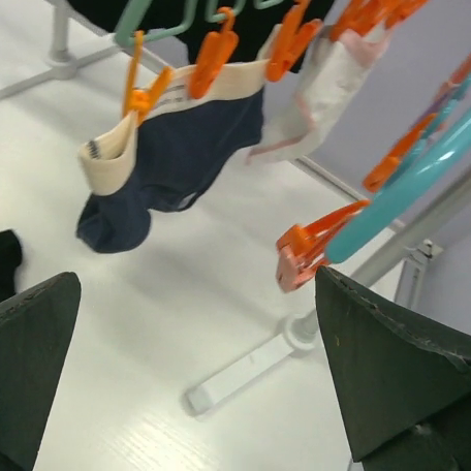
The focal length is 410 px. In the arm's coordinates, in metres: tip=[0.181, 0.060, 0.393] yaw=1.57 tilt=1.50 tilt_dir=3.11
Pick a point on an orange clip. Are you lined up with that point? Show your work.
Orange clip: pixel (219, 44)
Spot straight below the gripper: (99, 438)
Offset right in the picture ≈ 0.024 m
Offset up in the picture ≈ 0.218 m
Picture right, in the arm's axes = (cos(yaw), sin(yaw)) = (cos(1.57), sin(1.57)) = (0.001, 1.000)
Picture up, in the arm's axes = (-sin(yaw), cos(yaw)) = (-1.000, 0.001)
Move = offset right * picture right + offset up * picture up = 0.024 * (0.001, 1.000) + 0.218 * (-1.000, 0.001) = (-0.218, 0.024) m
Target = tip + move = (0.181, 0.060) + (-0.218, 0.024) = (-0.037, 0.084) m
Distance to move = sqrt((-0.218)^2 + 0.024^2) = 0.219 m
Lined up (within 0.02 m)? 0.219 >= 0.02, so no
